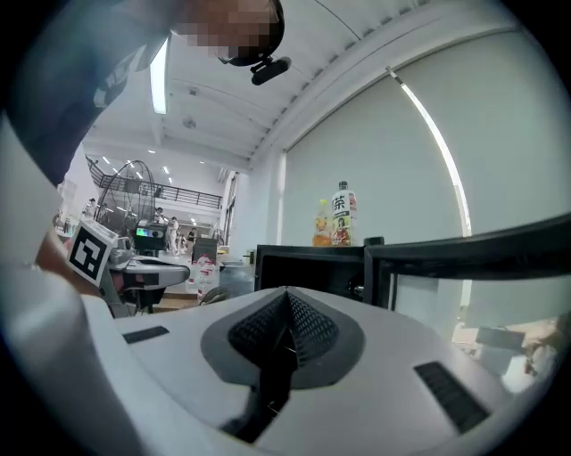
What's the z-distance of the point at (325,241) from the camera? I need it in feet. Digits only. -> 1.6
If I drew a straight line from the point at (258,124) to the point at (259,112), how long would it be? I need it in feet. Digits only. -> 0.8
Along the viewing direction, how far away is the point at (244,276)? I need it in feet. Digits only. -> 5.1
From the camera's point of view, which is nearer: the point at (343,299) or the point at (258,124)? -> point at (343,299)
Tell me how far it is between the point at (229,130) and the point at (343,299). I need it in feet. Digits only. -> 10.0
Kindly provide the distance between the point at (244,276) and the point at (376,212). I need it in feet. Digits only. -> 5.0
